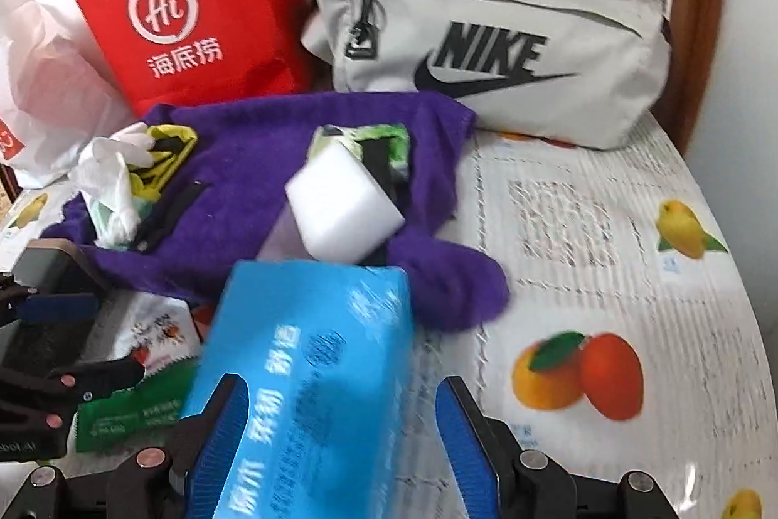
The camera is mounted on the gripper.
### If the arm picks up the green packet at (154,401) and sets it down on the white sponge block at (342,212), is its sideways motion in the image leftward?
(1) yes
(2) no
(2)

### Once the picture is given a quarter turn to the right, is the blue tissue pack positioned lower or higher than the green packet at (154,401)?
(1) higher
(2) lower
(2)

